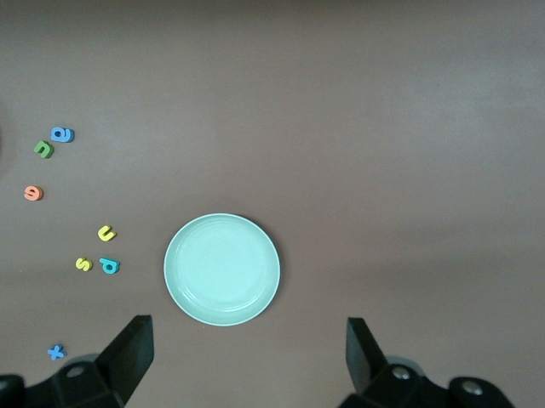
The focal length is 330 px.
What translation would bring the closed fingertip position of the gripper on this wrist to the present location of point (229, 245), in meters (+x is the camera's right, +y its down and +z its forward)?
(-0.068, 0.010, 0.411)

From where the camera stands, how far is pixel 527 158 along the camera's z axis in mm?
551

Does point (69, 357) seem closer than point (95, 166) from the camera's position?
No

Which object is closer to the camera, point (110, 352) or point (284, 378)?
point (110, 352)

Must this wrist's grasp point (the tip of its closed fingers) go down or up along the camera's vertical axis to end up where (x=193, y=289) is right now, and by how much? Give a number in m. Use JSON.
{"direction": "down", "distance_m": 0.090}

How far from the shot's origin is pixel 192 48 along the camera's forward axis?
21.39 inches

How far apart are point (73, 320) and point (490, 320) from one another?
757 millimetres

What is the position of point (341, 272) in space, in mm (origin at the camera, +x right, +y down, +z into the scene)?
(118, 118, 580)

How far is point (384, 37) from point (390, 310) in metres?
0.467

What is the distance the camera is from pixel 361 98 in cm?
54.6

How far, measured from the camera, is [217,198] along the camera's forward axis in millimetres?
571

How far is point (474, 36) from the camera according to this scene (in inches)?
20.94

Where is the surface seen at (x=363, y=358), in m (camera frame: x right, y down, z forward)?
(0.032, 0.056, 0.119)

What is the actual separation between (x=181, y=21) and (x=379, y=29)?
12.77 inches

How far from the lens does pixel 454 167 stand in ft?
1.823

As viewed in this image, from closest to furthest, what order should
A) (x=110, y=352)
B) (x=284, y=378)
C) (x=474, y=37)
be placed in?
1. (x=110, y=352)
2. (x=474, y=37)
3. (x=284, y=378)

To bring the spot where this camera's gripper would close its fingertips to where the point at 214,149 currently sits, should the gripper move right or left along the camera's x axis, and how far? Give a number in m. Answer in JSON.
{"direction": "left", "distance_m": 0.092}

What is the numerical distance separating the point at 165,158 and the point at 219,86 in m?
0.153

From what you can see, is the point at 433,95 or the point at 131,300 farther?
the point at 131,300

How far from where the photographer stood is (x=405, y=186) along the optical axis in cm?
56.1

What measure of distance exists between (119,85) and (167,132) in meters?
0.111

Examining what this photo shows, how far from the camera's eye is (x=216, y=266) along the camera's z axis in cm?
57.9

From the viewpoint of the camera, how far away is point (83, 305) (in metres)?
0.600

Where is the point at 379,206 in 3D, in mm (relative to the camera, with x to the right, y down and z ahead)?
(180, 3, 566)

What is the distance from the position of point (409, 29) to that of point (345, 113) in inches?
6.65

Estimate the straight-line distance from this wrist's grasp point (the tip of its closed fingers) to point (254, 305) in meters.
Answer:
0.428

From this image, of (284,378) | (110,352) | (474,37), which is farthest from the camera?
(284,378)
